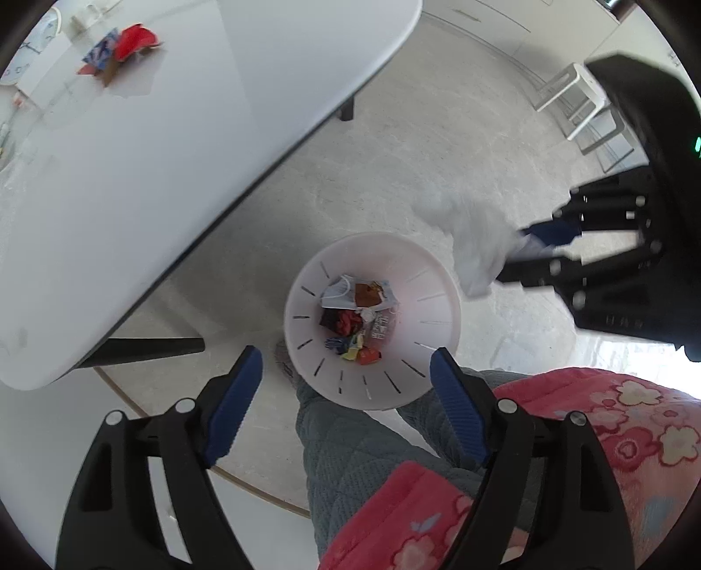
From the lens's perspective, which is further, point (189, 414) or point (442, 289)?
point (442, 289)

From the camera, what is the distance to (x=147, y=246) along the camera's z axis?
0.128 metres

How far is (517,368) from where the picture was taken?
92.6 cm

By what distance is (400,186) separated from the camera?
92.3 centimetres

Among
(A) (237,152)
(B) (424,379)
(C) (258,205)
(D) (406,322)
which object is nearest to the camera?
(A) (237,152)

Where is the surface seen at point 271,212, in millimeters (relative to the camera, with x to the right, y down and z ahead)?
(-256, -249, 877)

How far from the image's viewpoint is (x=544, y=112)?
1.051 m

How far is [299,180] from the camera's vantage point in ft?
2.940

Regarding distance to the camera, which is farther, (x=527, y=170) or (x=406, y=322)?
(x=527, y=170)

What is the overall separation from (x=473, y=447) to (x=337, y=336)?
491mm

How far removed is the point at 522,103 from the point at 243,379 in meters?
1.792

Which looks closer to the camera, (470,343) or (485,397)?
(485,397)

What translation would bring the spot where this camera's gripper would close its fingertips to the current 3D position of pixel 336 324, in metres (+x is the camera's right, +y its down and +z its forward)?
(-0.020, 0.046, 0.425)

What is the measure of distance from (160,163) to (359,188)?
83.6 cm

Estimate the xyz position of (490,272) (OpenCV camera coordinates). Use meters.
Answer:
(0.074, -0.007, 0.124)

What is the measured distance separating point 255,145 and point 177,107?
0.288 ft

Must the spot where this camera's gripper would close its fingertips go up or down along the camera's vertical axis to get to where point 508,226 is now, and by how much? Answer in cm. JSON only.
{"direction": "up", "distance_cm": 6.9}

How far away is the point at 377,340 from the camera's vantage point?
532 millimetres

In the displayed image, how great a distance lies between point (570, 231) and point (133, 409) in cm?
126.6

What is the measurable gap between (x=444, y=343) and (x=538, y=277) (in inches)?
11.40

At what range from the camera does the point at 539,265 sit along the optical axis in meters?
0.110

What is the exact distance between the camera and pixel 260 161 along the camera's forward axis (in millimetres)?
139

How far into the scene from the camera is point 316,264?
378mm

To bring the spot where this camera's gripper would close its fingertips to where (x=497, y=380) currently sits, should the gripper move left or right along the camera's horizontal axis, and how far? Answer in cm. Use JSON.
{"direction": "right", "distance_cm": 20.0}

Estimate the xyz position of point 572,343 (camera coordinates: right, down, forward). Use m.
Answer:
(1.114, 0.286, 0.956)

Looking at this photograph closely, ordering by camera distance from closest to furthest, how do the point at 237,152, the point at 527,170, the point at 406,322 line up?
1. the point at 237,152
2. the point at 406,322
3. the point at 527,170

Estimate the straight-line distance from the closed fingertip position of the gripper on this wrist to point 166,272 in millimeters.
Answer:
116
